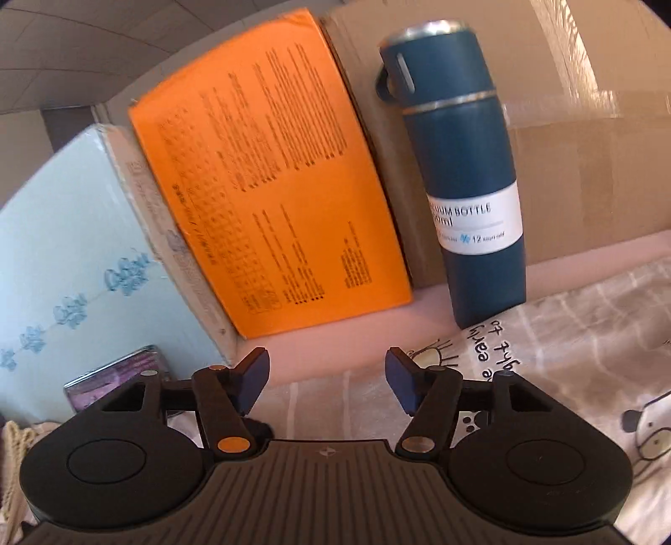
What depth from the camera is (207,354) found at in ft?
0.96

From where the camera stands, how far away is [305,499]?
4.3 cm

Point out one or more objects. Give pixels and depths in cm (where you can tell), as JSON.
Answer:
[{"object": "blue vacuum bottle", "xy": [465, 180], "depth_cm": 16.7}, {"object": "cardboard box", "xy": [587, 159]}, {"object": "orange sheet", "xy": [269, 177], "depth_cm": 25.5}]

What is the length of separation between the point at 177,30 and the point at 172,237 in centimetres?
355.6

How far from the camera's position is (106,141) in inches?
7.84

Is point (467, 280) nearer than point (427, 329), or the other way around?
point (467, 280)

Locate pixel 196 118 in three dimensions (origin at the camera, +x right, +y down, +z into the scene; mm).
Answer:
(-114, -141, 233)

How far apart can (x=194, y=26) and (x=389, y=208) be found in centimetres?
370.2

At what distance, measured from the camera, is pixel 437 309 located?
0.904 ft

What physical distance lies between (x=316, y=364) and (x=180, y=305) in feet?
0.44

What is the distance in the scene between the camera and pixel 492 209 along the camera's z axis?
170 millimetres

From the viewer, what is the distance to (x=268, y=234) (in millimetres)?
282

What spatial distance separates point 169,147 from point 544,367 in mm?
352

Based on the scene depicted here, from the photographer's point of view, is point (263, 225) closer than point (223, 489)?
No

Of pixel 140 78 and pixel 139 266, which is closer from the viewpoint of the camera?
pixel 139 266

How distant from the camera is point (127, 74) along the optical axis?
260.4 centimetres

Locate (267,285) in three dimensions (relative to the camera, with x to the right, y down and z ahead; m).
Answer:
(-0.058, 0.007, 0.309)

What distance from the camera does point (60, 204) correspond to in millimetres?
202
